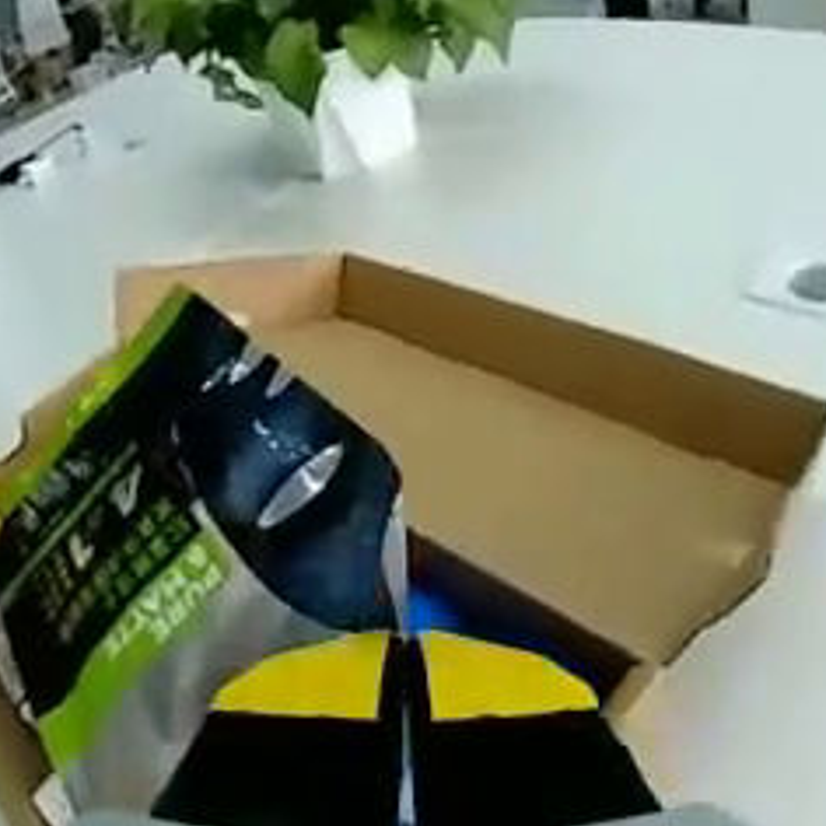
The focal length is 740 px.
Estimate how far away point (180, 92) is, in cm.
129.6
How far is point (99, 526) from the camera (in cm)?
18.1
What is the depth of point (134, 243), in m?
0.709
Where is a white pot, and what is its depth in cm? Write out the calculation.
Pixel: (358, 131)
Opposite edges: (274, 134), (411, 93)
Size in the image = sqrt((411 - 274)**2 + (134 - 93)**2) = 143 px
Real size ~ 14.3 cm
Distance from the camera = focal length * real size / size in the image = 740 * 14.3 / 143 = 74.0 cm
